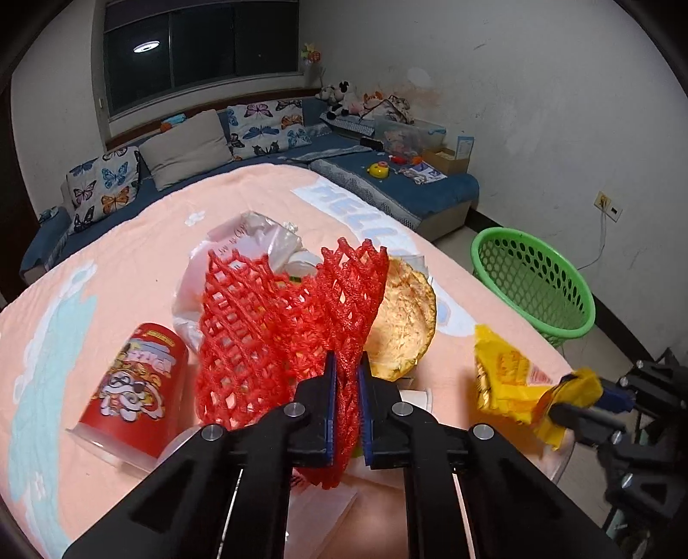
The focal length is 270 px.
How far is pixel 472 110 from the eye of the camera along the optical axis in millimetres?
1222

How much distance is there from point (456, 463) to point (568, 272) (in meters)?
0.548

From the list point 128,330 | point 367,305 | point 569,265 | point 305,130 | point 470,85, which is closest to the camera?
point 367,305

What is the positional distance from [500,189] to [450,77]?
81.0 centimetres

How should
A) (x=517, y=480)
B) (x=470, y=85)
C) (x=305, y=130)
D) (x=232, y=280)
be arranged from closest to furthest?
(x=517, y=480), (x=232, y=280), (x=470, y=85), (x=305, y=130)

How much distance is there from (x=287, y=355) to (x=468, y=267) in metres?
1.452

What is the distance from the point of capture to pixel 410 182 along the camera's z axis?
1271 millimetres

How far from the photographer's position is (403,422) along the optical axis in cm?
7.2

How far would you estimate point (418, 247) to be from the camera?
349 mm

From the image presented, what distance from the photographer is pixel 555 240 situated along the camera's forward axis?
118.6 cm

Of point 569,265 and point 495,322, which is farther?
point 569,265

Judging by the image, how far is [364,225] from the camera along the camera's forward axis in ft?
1.256

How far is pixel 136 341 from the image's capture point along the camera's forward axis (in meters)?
0.157

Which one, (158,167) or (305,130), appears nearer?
(158,167)

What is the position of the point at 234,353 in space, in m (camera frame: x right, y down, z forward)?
(-0.055, 0.031, 0.123)

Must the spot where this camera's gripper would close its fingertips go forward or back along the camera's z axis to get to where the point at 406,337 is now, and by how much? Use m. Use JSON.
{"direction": "forward", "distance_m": 0.027}

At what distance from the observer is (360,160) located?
1.475 m

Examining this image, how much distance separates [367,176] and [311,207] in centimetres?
101.0

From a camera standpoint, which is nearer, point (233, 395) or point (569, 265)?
point (233, 395)

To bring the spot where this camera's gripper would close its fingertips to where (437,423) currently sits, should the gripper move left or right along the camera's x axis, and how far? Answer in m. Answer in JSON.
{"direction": "right", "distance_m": 0.029}

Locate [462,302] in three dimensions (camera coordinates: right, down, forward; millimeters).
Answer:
(135, 11, 282)

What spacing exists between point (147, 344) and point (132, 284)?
0.200 m

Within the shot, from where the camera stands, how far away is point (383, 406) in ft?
0.267

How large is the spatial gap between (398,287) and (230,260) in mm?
109

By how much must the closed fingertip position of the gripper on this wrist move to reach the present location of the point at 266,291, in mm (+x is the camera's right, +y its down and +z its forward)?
(-41, -35, 7)

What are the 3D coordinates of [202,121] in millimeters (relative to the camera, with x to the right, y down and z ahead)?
(-982, -1193, 1374)

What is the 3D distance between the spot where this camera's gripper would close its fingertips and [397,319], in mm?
50
